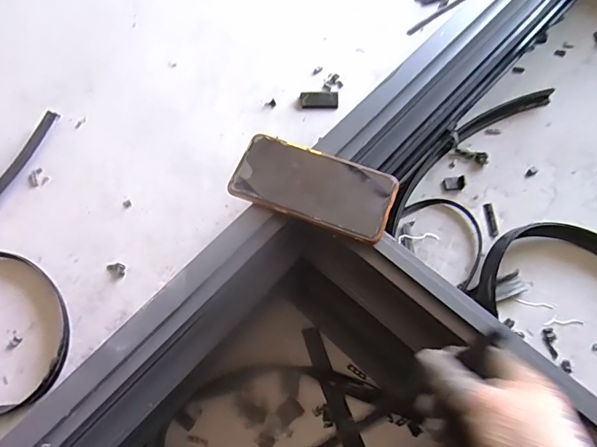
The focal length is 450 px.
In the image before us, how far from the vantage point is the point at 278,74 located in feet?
2.712

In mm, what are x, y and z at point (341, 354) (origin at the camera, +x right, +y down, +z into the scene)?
(58, 179, 619)

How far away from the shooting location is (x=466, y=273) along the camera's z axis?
66.6 centimetres

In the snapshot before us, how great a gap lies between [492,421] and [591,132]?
698 mm

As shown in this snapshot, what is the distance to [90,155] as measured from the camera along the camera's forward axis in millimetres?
753

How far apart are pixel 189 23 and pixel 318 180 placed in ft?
1.948

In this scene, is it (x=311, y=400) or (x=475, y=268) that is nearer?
(x=311, y=400)

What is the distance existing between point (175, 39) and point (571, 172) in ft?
2.415

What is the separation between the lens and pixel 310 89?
816 mm

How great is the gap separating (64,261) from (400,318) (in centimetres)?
49.5

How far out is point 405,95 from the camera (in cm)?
52.3

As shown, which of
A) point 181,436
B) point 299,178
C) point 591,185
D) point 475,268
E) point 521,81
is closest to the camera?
point 299,178

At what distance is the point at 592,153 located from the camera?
76.0 centimetres

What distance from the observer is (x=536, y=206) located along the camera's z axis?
0.720 meters

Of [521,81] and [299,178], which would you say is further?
[521,81]

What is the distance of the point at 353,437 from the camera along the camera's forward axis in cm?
57.4

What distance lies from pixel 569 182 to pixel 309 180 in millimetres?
510

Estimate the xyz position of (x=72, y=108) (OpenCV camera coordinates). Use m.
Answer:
(-0.396, -0.201, 0.784)

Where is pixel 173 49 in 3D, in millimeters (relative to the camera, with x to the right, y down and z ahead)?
(-236, -328, 850)

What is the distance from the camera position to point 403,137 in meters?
0.571

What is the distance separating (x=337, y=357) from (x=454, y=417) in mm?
333

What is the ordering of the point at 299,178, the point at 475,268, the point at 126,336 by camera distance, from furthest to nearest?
1. the point at 475,268
2. the point at 299,178
3. the point at 126,336

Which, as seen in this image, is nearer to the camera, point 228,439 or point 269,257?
point 269,257
